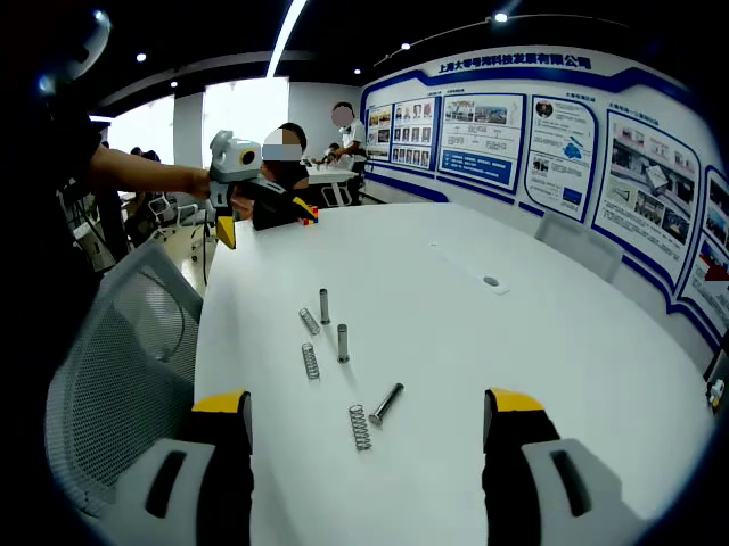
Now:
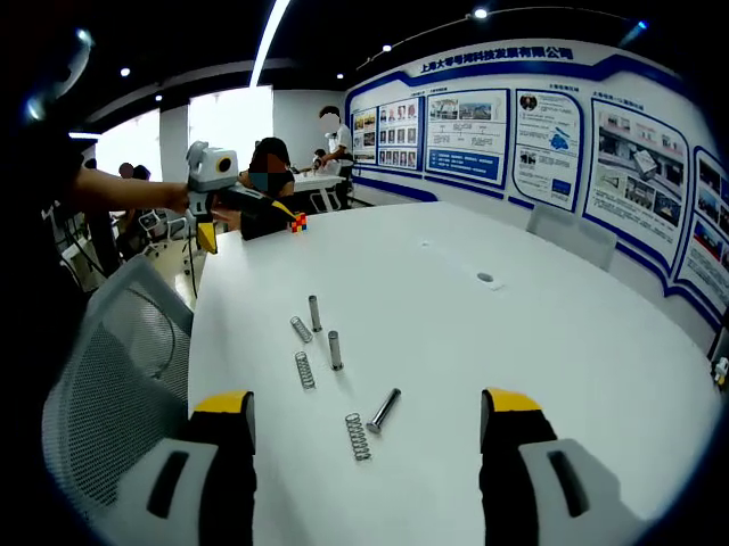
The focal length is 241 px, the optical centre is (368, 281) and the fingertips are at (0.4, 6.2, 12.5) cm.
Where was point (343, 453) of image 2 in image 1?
[345, 442]
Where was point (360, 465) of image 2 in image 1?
[361, 455]
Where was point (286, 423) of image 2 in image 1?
[290, 412]
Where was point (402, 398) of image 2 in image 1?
[405, 393]
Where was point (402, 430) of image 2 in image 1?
[404, 423]
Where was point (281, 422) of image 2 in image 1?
[285, 411]
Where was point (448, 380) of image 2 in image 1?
[450, 378]
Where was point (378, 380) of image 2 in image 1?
[382, 373]
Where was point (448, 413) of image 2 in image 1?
[448, 409]
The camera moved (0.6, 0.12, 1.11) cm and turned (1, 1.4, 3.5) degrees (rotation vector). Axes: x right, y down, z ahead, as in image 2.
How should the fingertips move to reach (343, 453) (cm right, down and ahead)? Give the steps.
Match in image 1: (345, 442)
Lens distortion: too large to triangulate
Depth by eye: about 19.2 cm
Right of the camera: about -2.5 cm
Down from the camera: about 16.9 cm
From the fingertips = (right, down, depth) - fingertips = (-2.5, 16.9, 19.2) - (0.4, 6.2, 12.5) = (-2.9, 10.7, 6.7) cm
Is that point where the fingertips would close? no
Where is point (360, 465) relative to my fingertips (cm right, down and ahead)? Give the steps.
Match in image 1: (361, 455)
Lens distortion: too large to triangulate
Depth by eye: about 18.0 cm
Right of the camera: about -0.8 cm
Down from the camera: about 17.5 cm
From the fingertips = (right, down, depth) - fingertips = (-0.8, 17.5, 18.0) - (0.4, 6.2, 12.5) = (-1.2, 11.3, 5.5) cm
Is that point where the fingertips would close? no
